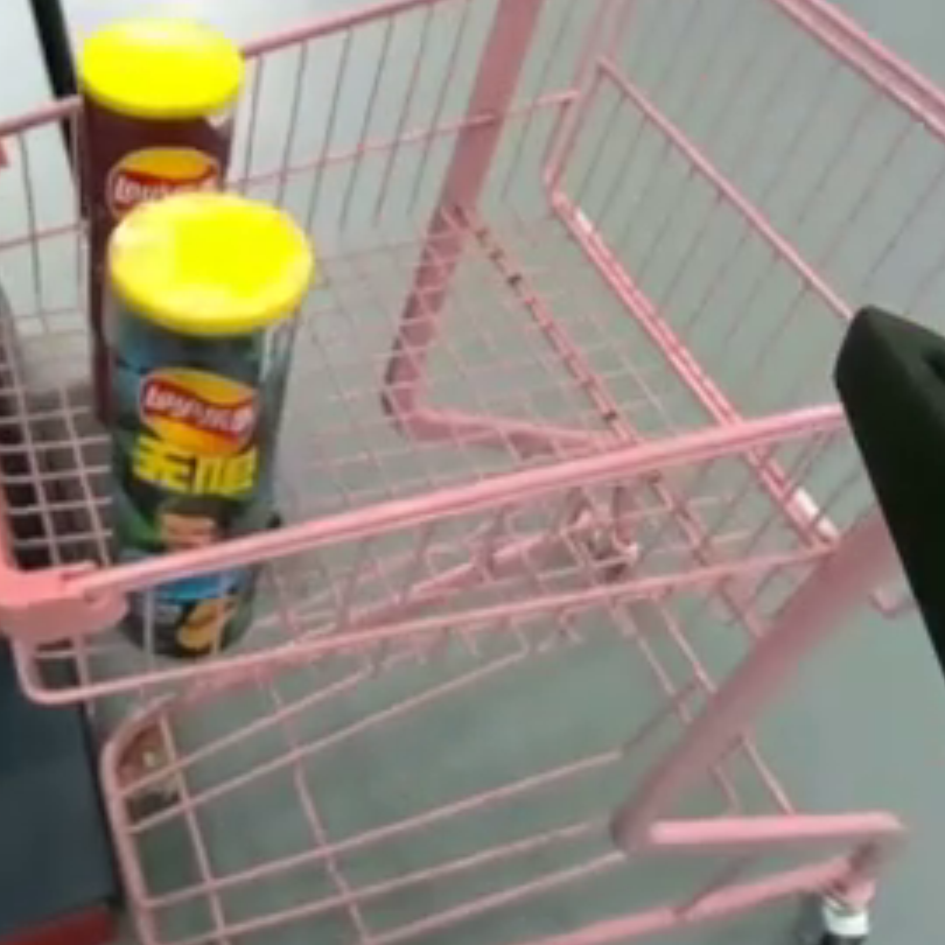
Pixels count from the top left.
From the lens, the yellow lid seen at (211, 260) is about 14.7 in away.
